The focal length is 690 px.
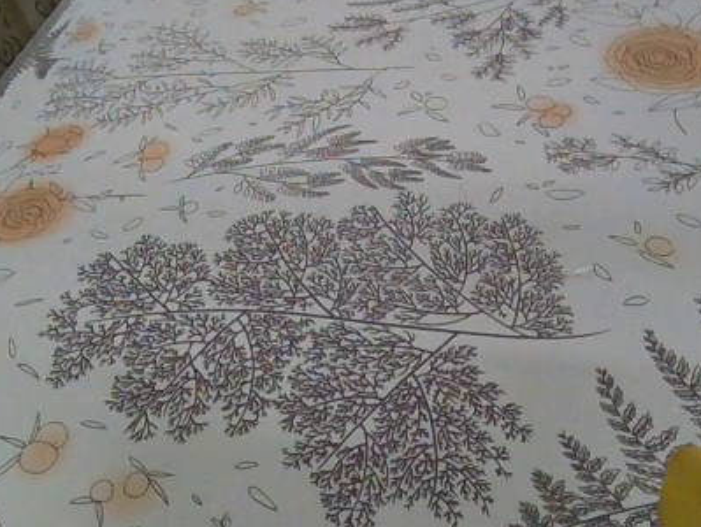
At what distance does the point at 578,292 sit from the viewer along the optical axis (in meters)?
0.20

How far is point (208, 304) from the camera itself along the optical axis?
207 mm

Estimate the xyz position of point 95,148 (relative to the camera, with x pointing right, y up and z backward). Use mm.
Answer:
(-100, 45, -262)

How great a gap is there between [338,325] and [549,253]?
0.216 ft

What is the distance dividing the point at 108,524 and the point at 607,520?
0.385ft

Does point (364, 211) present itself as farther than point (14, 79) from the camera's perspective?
No

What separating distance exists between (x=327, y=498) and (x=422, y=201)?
3.95 inches

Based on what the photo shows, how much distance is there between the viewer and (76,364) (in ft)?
0.65

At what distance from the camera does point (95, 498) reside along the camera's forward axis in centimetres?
17.2

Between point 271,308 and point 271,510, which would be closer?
point 271,510

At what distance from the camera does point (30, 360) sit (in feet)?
0.66

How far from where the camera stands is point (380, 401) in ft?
0.59

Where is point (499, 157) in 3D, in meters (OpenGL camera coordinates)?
(0.050, 0.036, -0.233)

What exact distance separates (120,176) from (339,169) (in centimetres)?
8.3

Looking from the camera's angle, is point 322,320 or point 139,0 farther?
point 139,0

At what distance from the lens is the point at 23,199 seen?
9.74 inches

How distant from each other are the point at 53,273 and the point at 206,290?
5.6 cm

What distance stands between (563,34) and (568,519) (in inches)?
7.54

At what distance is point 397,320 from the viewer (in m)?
0.20

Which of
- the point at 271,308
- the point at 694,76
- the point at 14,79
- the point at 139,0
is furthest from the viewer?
the point at 139,0

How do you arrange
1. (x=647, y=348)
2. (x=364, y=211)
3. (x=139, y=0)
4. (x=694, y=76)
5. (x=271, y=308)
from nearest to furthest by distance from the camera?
(x=647, y=348) < (x=271, y=308) < (x=364, y=211) < (x=694, y=76) < (x=139, y=0)

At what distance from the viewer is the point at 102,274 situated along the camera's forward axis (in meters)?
0.22

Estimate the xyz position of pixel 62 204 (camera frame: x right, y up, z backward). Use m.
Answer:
(-0.105, 0.021, -0.243)
